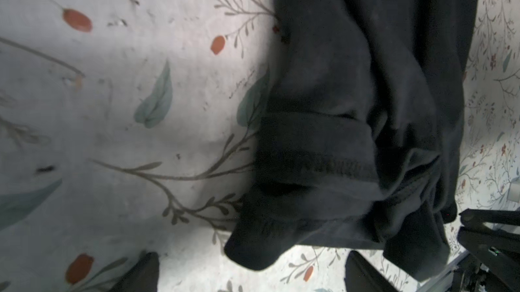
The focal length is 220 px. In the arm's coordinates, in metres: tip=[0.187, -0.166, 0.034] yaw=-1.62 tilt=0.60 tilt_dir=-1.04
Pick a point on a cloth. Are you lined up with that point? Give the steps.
Cloth: pixel (387, 46)
Spot straight below the gripper: (240, 255)
Gap right in the picture ≈ 0.079 m
Gap up in the picture ≈ 0.091 m
Picture right, in the arm's axes = (cos(yaw), sin(yaw)) = (cos(-1.62), sin(-1.62)) = (-0.049, -0.999)
Picture up, in the arm's axes = (-sin(yaw), cos(yaw)) = (0.999, -0.049)
Move = gap right × picture right + gap up × picture up = 0.079 × (-0.049, -0.999) + 0.091 × (0.999, -0.049) = (0.087, -0.083) m
New position = tip + move = (0.187, -0.166) + (0.087, -0.083) = (0.274, -0.249) m
Distance to move = √(0.087² + (-0.083)²) = 0.120 m
Lined up (within 0.02 m)? 0.120 ≥ 0.02, so no
